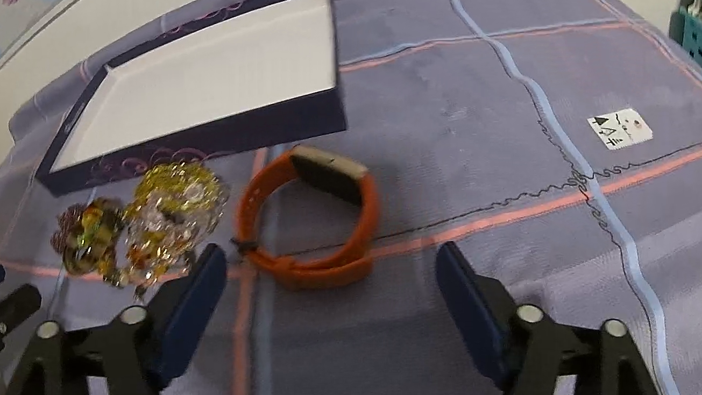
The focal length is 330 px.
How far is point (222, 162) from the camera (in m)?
0.205
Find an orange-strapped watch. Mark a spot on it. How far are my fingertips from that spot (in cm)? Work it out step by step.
Where the fingertips would meet: pixel (332, 251), depth ≈ 12.9 cm
Orange-strapped watch: pixel (333, 174), depth ≈ 15.1 cm
Forward = object depth − fingertip depth = 15.1 − 12.9 = 2.2 cm
Right of the fingertips ≈ 0.1 cm
Down from the fingertips ≈ -3.0 cm
Straight-line distance = √(forward² + right² + down²) = √(2.2² + 0.1² + (-3.0)²) = 3.7 cm
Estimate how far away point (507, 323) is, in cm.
6.5
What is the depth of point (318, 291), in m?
0.133
